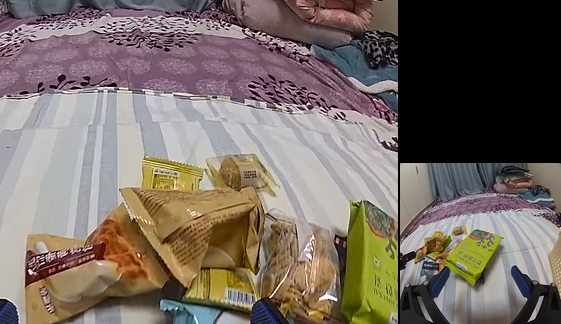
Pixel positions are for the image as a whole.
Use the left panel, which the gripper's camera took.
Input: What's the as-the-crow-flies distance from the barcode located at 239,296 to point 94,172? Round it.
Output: The actual distance between the barcode located at 239,296 and point 94,172 is close to 20cm.
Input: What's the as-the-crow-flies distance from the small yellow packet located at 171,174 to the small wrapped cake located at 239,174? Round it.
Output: The actual distance between the small yellow packet located at 171,174 and the small wrapped cake located at 239,174 is close to 8cm.
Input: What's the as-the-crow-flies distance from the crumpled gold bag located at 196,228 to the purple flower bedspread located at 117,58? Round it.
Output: The actual distance between the crumpled gold bag located at 196,228 and the purple flower bedspread located at 117,58 is close to 66cm.
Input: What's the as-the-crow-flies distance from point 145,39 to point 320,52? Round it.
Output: The actual distance between point 145,39 and point 320,52 is close to 75cm.
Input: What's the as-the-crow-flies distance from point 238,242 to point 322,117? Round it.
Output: The actual distance between point 238,242 and point 322,117 is close to 58cm.
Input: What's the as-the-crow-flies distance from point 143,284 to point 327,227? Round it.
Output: The actual distance between point 143,284 and point 327,227 is close to 21cm.
